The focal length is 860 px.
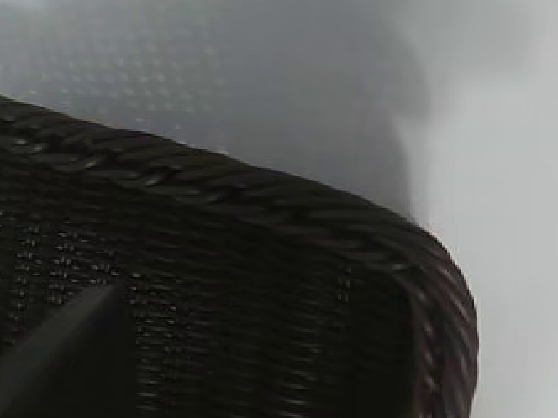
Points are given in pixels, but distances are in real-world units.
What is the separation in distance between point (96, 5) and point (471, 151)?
0.173 m

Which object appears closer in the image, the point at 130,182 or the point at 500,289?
the point at 130,182

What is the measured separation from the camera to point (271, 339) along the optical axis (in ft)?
1.116

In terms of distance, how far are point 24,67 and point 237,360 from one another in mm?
158

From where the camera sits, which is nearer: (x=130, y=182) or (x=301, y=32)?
(x=130, y=182)

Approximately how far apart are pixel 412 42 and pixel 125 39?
0.125 m

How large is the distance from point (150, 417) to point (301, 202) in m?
0.166

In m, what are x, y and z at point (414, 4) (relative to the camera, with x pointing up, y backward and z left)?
(0.078, -0.319, -0.051)

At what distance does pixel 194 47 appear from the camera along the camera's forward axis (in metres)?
0.354

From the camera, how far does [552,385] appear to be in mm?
304

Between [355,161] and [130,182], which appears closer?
[130,182]

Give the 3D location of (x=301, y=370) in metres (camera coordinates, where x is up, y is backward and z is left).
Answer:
(-0.061, -0.336, -0.009)

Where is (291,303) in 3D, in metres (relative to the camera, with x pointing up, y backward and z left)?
(-0.036, -0.337, -0.005)

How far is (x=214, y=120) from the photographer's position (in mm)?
351

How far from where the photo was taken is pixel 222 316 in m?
0.347

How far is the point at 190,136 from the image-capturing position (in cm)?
35.5

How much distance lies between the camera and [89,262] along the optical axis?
14.51 inches

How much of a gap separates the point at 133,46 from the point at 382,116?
0.371ft

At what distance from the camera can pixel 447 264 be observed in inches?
8.50

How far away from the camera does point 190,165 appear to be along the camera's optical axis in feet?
0.801

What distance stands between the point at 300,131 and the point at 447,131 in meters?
0.059
